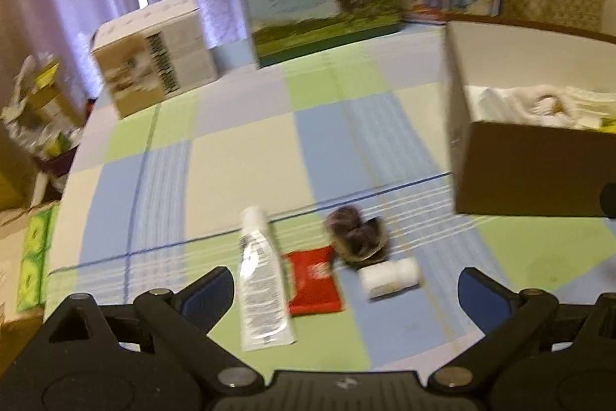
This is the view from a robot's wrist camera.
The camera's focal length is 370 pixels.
(1) In a Ken Burns effect going from the small white bottle near column 390, row 279 to the white tube near column 260, row 278, does the view drift left or right?
Solution: left
(2) If the arm carries something sideways from the white tube near column 260, row 278 to the dark scrunchie near column 357, row 238, which direction does it move across the picture, left or right?
Solution: right
(3) If you ran np.fliplr on the photo, which side would the smaller white-brown box near column 156, row 60 appear on, left or right?
Solution: right
